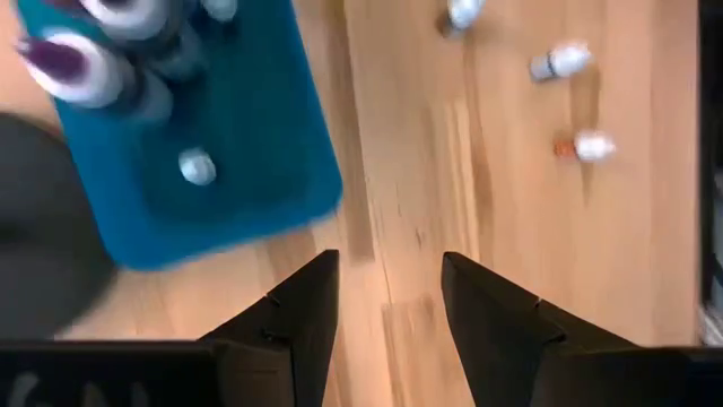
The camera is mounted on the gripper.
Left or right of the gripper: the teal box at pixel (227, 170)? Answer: From the hand's current position, the teal box at pixel (227, 170) is to the left.
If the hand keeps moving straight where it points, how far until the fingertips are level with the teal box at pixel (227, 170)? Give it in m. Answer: The teal box at pixel (227, 170) lies ahead of the gripper tips, along the gripper axis, by 0.152 metres.
